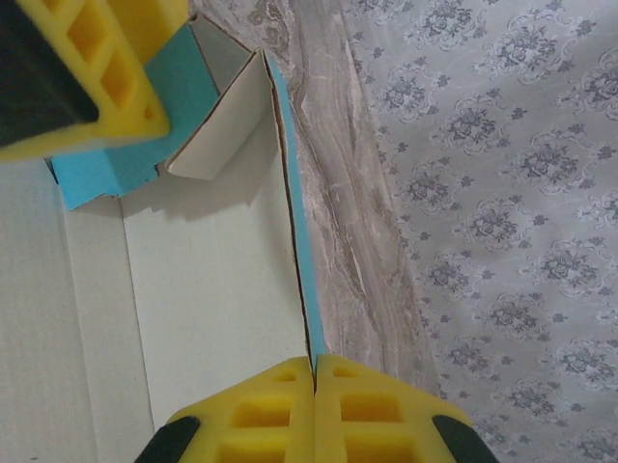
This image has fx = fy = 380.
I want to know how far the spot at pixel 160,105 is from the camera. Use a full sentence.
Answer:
The spot at pixel 160,105 is at a depth of 10.4 centimetres.
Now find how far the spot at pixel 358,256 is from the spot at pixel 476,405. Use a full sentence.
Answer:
Measured point to point, the spot at pixel 476,405 and the spot at pixel 358,256 are 31.0 centimetres apart.
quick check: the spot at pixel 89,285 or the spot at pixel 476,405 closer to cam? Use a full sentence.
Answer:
Of the spot at pixel 89,285 and the spot at pixel 476,405, the camera is closer to the spot at pixel 89,285.
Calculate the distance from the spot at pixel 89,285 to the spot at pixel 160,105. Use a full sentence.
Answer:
As the crow flies, the spot at pixel 89,285 to the spot at pixel 160,105 is 11.0 centimetres.
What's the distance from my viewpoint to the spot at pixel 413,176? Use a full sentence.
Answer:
Judging by eye, the spot at pixel 413,176 is 46.8 centimetres from the camera.
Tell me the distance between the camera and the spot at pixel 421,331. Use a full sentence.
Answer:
The z-distance from the camera to the spot at pixel 421,331 is 47.0 centimetres.
